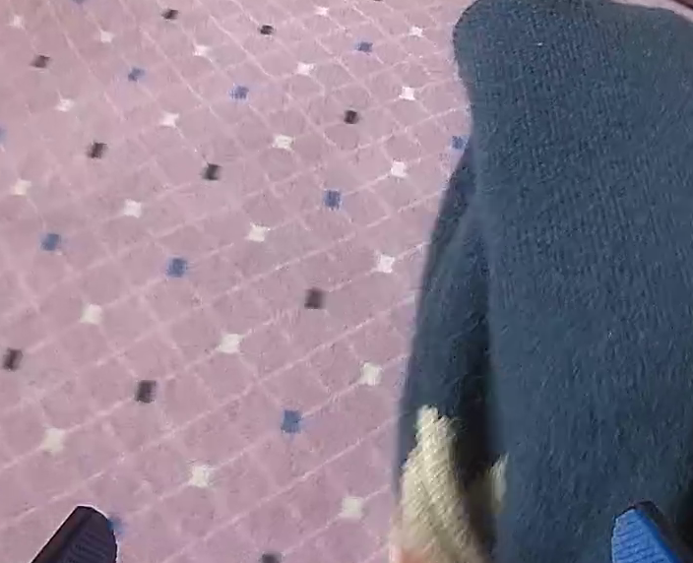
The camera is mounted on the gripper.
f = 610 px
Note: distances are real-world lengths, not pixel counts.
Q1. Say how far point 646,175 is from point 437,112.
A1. 5.3 inches.

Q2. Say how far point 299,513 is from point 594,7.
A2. 8.6 inches.

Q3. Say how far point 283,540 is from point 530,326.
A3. 4.2 inches.

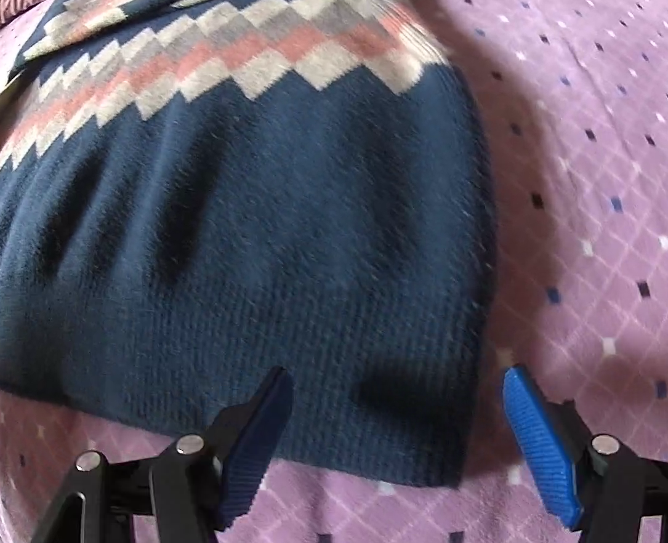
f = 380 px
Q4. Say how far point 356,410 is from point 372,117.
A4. 5.4 inches.

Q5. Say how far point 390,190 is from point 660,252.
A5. 5.8 inches.

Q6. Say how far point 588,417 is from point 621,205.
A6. 4.5 inches.

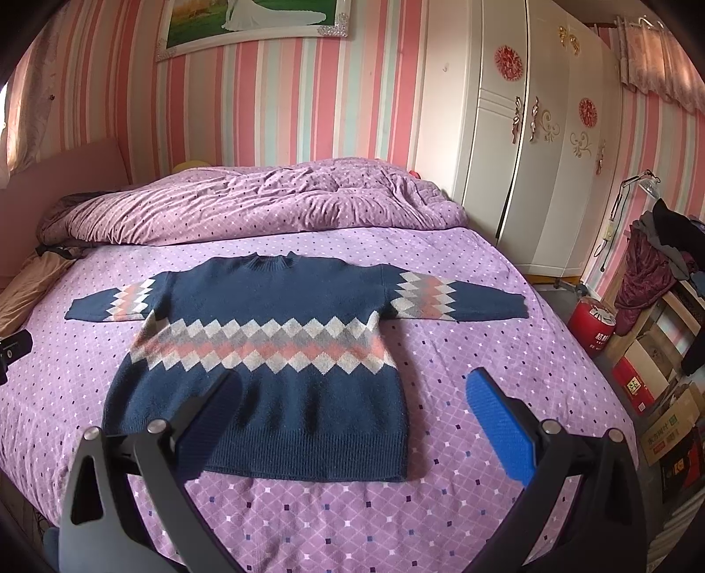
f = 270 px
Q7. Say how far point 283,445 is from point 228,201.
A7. 34.6 inches.

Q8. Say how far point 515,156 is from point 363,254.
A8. 44.8 inches.

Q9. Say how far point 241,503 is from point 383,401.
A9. 10.3 inches.

